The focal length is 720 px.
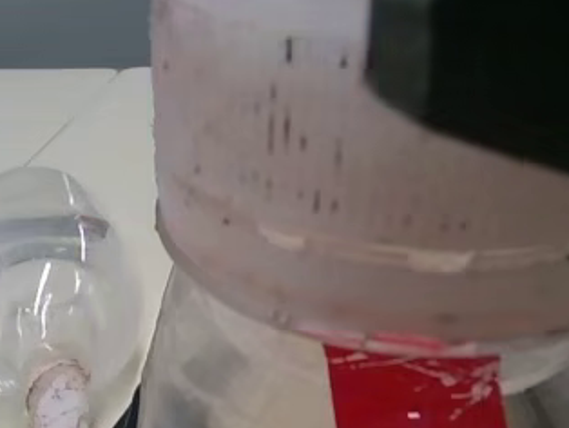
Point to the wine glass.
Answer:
[37,392]

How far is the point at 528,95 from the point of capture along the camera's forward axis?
0.146ft

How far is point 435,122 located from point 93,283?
205 millimetres

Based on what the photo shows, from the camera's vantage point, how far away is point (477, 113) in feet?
0.151

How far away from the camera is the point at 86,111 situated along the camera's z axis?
0.505 meters

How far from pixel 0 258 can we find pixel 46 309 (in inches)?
0.88

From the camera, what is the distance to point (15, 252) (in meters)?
0.231

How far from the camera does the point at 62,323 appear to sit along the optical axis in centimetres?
22.7

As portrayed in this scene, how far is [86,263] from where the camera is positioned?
0.778 ft

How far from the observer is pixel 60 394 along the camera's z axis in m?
0.200

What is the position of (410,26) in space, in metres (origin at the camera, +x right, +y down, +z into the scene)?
(0.008, -0.011, 0.045)

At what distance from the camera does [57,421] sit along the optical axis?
7.63 inches

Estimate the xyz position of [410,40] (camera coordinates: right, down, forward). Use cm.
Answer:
(0.8, -1.1, 4.5)
